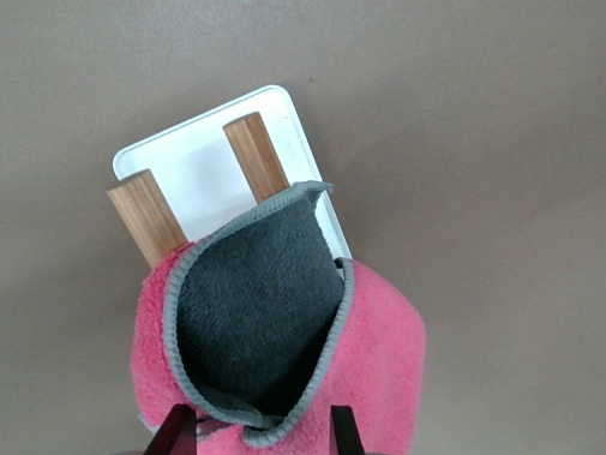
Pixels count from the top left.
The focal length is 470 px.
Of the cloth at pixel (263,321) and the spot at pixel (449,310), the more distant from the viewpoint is the spot at pixel (449,310).
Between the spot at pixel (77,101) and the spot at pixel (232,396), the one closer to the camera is the spot at pixel (232,396).
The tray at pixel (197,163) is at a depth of 26.8 cm.
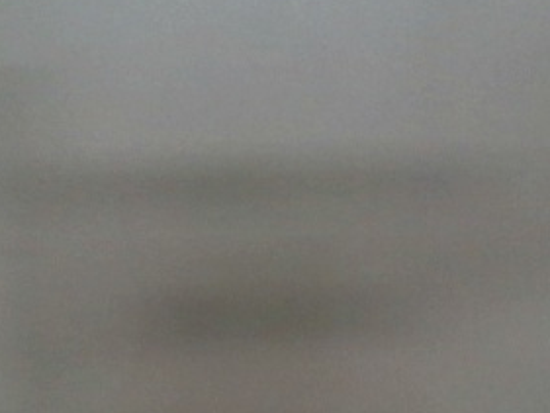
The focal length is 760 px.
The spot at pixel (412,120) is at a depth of 50.5 cm.
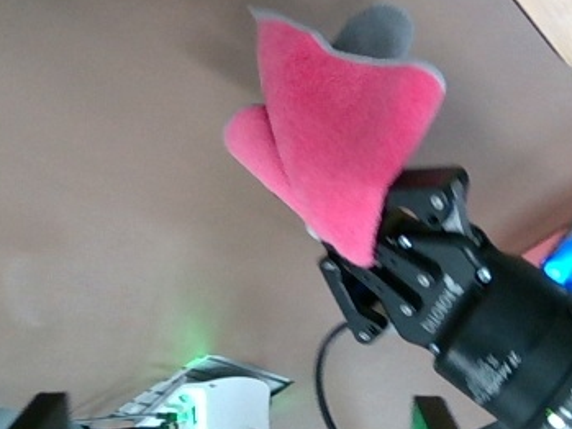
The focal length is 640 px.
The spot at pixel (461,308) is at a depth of 33.7 cm.
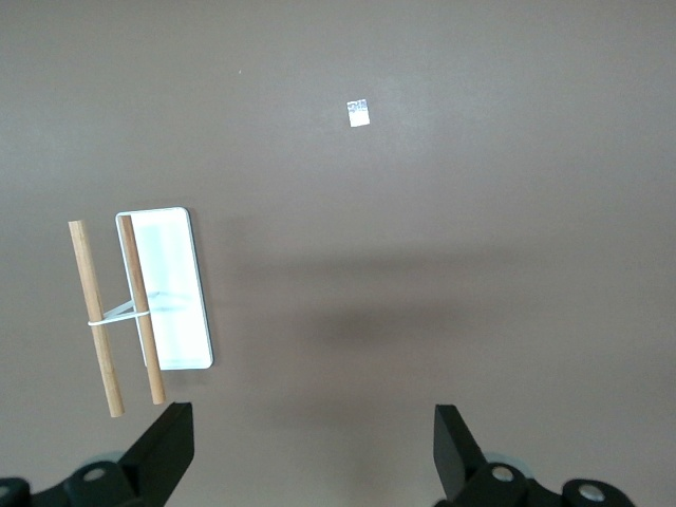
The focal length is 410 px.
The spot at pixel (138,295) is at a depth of 48.7 cm.
